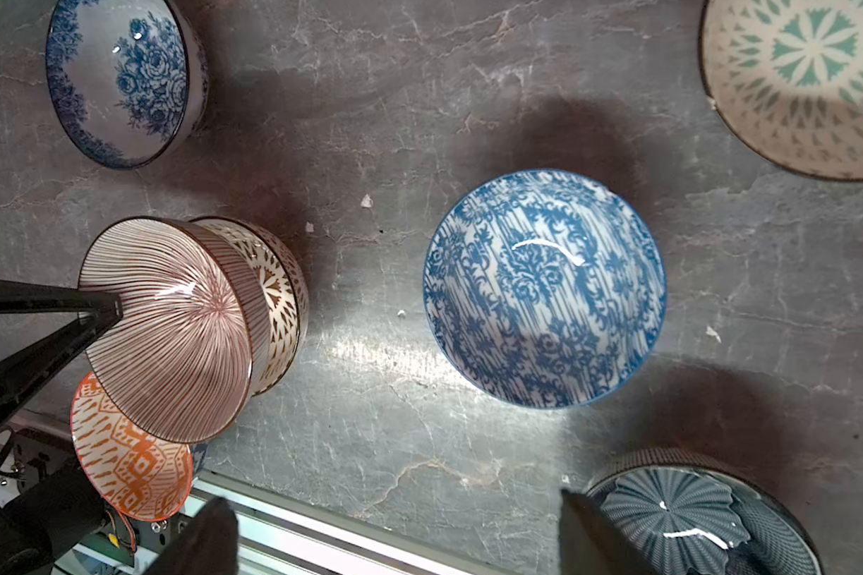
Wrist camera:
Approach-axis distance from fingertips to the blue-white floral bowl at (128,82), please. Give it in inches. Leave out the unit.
12.0

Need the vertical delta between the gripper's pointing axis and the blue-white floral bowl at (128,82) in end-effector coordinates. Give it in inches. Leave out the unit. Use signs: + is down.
-1.5

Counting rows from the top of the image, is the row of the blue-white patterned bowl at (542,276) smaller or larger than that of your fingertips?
smaller

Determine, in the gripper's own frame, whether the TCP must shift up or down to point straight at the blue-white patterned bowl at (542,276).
down

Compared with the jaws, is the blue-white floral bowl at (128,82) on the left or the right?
left

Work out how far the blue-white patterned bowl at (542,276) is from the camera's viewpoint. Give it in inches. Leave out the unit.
11.3

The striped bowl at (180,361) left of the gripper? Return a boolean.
true

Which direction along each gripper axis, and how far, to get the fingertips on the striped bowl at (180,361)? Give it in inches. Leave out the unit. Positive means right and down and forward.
(-5.1, 3.8, 6.6)

